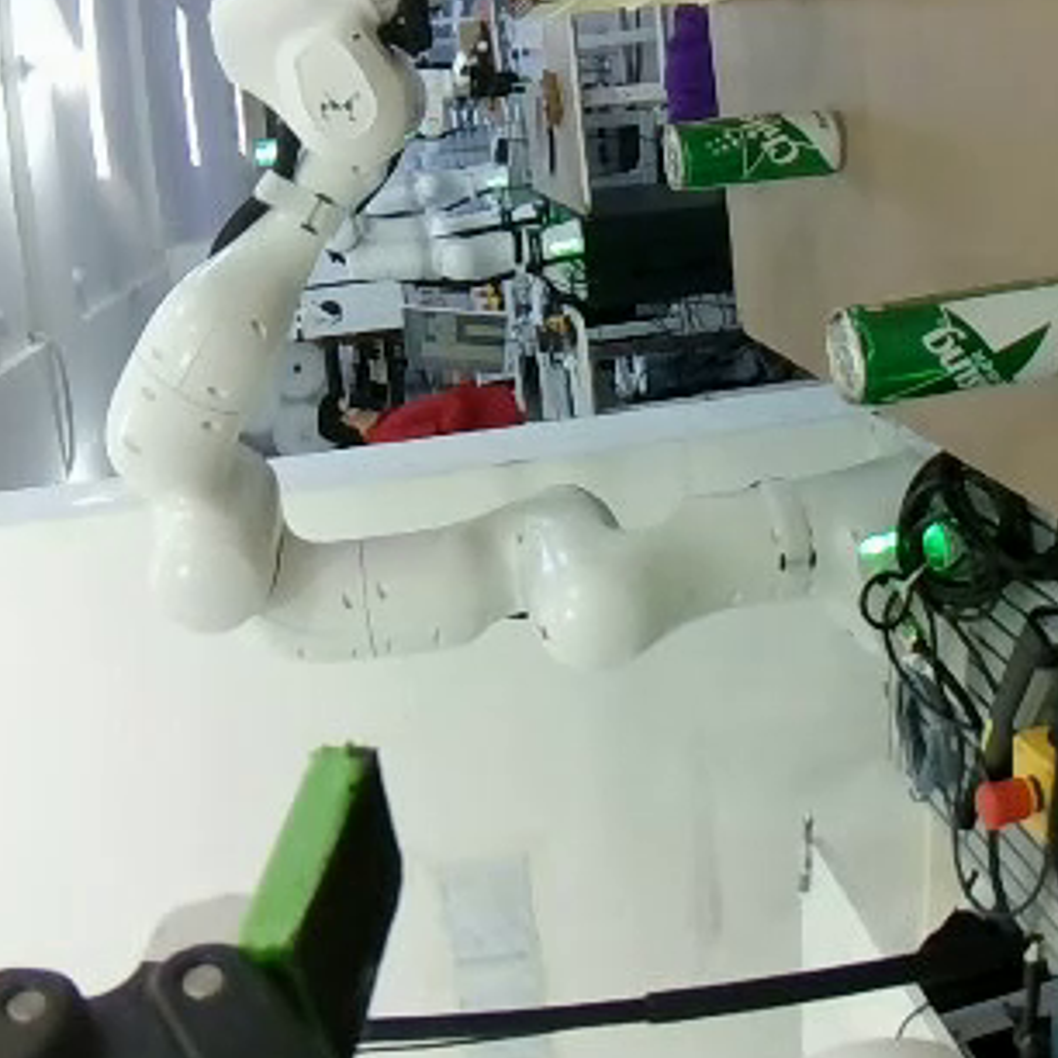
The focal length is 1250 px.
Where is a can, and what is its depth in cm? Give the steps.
Location: (1014, 333)
Endpoints: (952, 300), (964, 389)
Size in the image = sqrt((964 - 952)^2 + (389 - 300)^2) = 90 px
Physical size ≈ 4.6 cm
Depth = focal length * physical size / size in the image = 1250 * 4.6 / 90 = 63.9 cm
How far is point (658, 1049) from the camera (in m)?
2.183
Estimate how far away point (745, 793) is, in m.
2.273
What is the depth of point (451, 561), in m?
1.104
